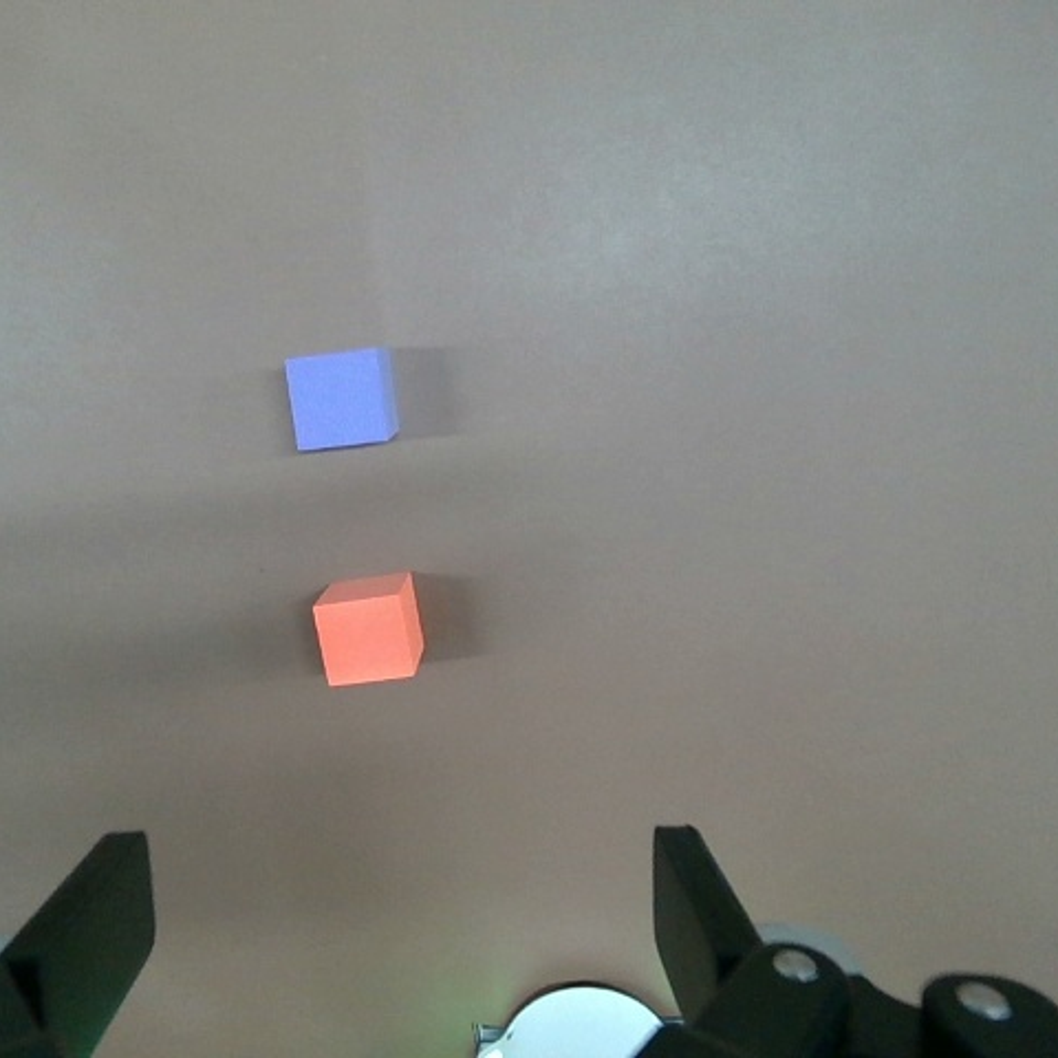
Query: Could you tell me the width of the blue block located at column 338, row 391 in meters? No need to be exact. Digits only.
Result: 0.07
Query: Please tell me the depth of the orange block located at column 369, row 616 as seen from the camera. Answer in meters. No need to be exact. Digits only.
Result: 0.59
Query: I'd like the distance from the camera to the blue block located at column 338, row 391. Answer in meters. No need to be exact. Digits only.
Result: 0.55
